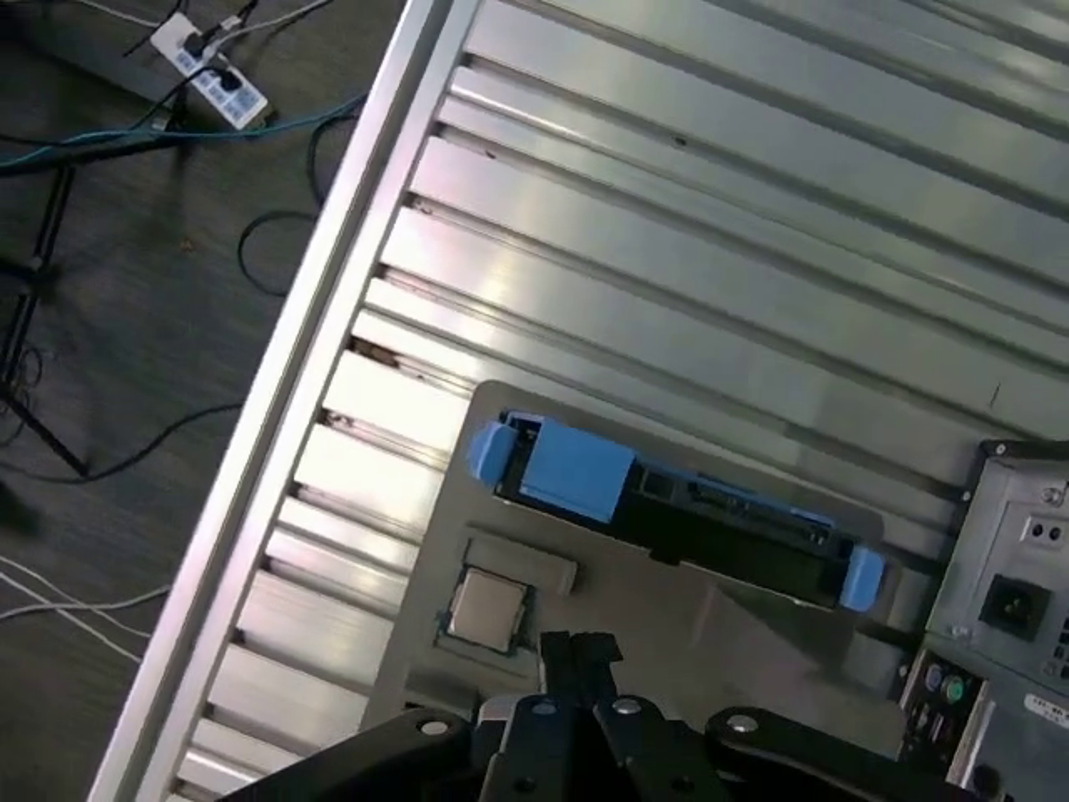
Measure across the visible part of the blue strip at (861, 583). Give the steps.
Actual size ≈ 1.7 cm
Edge pixels: (854, 611), (871, 549)
Size in the image = √((871 − 854)² + (611 − 549)²) = 64 px
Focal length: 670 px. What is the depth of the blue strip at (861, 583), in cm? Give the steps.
Depth = focal length × actual size ÷ size in the image = 670 × 1.7 ÷ 64 = 17.8 cm
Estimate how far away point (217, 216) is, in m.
1.19
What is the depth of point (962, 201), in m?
0.34
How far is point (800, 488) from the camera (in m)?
0.33
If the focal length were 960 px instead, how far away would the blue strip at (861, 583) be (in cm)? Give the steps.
Depth = focal length × actual size ÷ size in the image = 960 × 1.7 ÷ 64 = 25.5 cm
